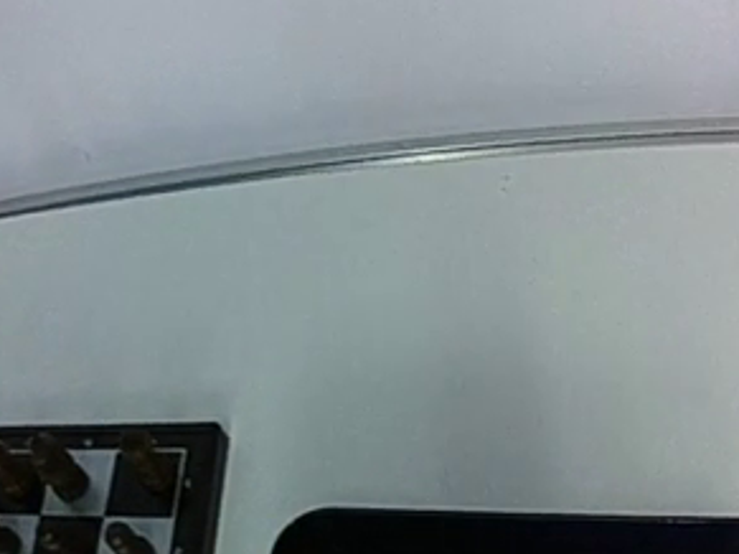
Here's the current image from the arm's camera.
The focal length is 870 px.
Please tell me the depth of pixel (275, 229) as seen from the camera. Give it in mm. Roughly 463mm.
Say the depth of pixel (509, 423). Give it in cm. Roughly 37.1cm.
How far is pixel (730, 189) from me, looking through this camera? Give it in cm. Roughly 44.3cm.
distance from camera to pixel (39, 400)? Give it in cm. Roughly 41.4cm.
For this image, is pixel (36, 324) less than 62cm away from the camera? Yes.
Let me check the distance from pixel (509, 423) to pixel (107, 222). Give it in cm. Roughly 25.9cm.
